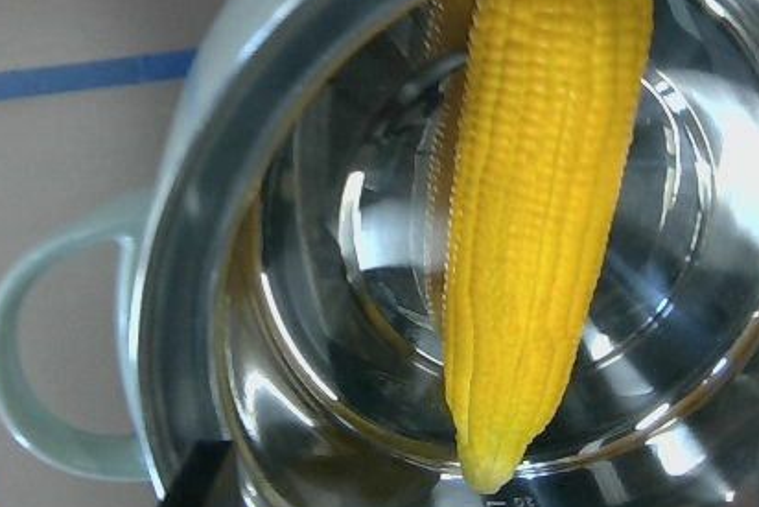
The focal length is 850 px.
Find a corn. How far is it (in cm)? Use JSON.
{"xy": [560, 28], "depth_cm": 22.6}
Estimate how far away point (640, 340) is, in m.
0.318
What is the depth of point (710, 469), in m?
0.291
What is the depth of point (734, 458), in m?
0.288
